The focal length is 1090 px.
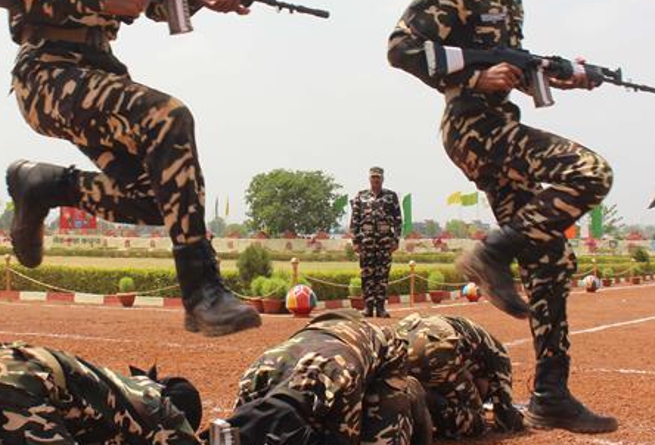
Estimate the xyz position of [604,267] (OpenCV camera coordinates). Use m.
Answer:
(9.43, 1.54, 39.02)

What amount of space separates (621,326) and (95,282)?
1349 cm

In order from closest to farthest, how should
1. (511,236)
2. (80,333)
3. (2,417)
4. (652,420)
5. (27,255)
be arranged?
1. (2,417)
2. (27,255)
3. (511,236)
4. (652,420)
5. (80,333)

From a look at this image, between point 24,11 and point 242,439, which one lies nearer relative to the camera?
point 24,11

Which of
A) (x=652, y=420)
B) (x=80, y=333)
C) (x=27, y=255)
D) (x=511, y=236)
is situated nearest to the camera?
(x=27, y=255)

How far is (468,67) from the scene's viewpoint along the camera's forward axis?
6.27m

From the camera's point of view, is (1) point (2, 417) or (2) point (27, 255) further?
(2) point (27, 255)

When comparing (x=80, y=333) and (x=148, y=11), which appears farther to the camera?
(x=80, y=333)

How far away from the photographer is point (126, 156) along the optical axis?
458 cm

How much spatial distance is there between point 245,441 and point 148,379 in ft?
2.46

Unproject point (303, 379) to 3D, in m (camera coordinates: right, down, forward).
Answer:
(-0.12, 0.77, 5.36)

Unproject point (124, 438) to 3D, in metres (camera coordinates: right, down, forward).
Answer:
(-0.85, 0.91, 4.52)

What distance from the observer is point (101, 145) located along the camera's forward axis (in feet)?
14.7

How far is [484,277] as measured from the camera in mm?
5945

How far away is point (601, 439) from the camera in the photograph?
274 inches

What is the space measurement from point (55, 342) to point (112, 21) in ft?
24.2

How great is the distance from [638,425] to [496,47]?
9.09ft

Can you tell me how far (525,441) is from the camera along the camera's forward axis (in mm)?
6776

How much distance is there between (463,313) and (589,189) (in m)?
11.3

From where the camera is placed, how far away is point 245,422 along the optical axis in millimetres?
5327

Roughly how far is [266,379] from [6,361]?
175cm

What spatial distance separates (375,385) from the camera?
19.6 feet

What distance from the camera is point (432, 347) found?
6.43 meters
